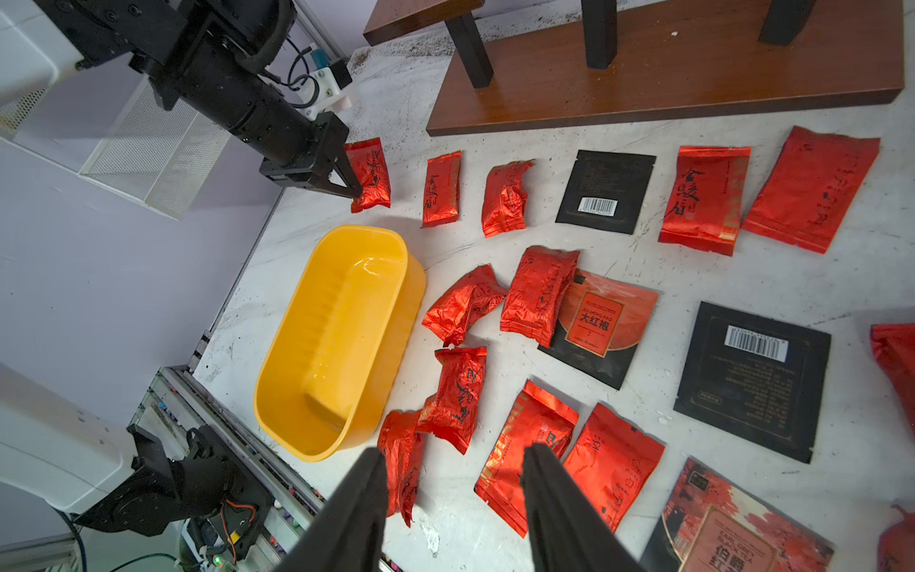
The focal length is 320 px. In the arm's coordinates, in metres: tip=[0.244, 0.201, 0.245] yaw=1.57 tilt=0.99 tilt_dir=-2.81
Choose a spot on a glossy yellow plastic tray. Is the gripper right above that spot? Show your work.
Glossy yellow plastic tray: at (342, 335)
Spot straight below the gripper: (569, 453)
Offset right in the image: about -0.281 m
Offset up in the image: about 0.131 m
Image right, in the arm's axes = (cos(yaw), sin(yaw)) = (cos(1.57), sin(1.57)) = (0.001, 1.000)
Image up, in the arm's axes = (-sin(yaw), cos(yaw)) = (-1.000, 0.001)
Move = offset right * image right + offset up * image up = -0.281 * (0.001, 1.000) + 0.131 * (-1.000, 0.001) = (-0.131, -0.281) m
Goal = tip + move = (0.244, 0.201) + (-0.131, -0.281) = (0.113, -0.080) m
Distance to move = sqrt((-0.131)^2 + (-0.281)^2) = 0.310 m
Lined up (within 0.02 m)? 0.310 >= 0.02, so no
